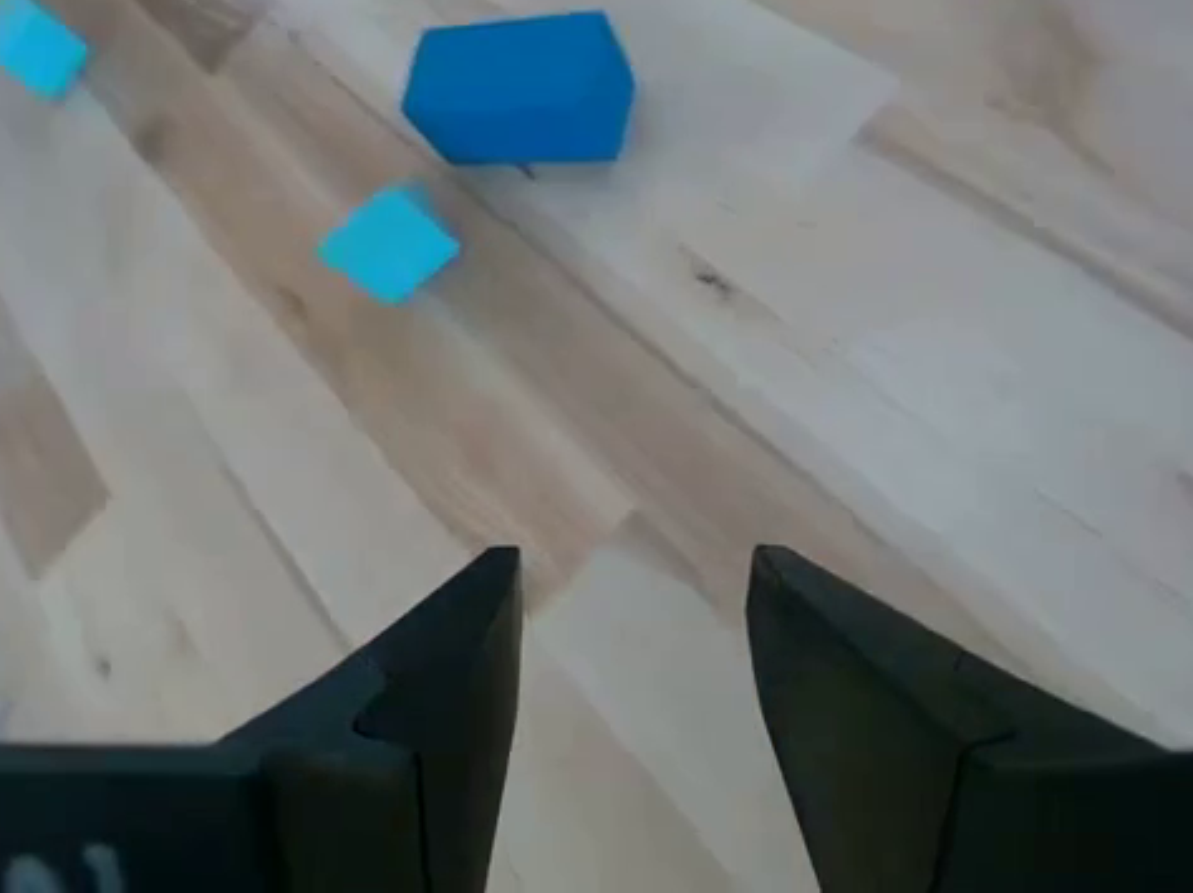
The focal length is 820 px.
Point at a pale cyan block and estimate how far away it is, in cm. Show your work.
Location: (389, 248)
Edges: (352, 279), (431, 212)
Span in pixels = √((431 - 352)² + (279 - 212)²) = 104 px
Actual span ≈ 3.2 cm
Distance from the camera = focal length × actual span / span in pixels = 820 × 3.2 / 104 = 25.2 cm
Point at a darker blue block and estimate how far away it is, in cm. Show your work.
Location: (518, 97)
Edges: (406, 94), (633, 85)
Span in pixels = √((633 - 406)² + (94 - 85)²) = 227 px
Actual span ≈ 6.8 cm
Distance from the camera = focal length × actual span / span in pixels = 820 × 6.8 / 227 = 24.6 cm
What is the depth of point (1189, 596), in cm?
16.8
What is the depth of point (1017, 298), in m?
0.196
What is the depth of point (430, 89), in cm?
24.5
